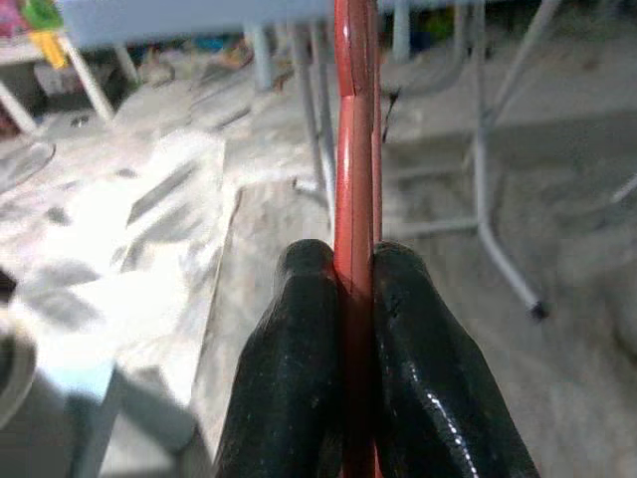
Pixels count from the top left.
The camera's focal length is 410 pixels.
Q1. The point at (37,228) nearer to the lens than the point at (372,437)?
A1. No.

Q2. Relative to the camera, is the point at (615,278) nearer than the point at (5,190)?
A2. Yes.

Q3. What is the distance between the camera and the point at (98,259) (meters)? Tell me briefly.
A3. 1.124 meters from the camera.

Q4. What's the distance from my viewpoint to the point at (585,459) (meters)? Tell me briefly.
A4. It's roughly 0.696 meters from the lens.

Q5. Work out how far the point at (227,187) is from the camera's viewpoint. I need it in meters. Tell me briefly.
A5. The depth is 1.299 meters.

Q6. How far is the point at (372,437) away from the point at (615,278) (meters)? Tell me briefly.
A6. Roughly 1.068 meters.

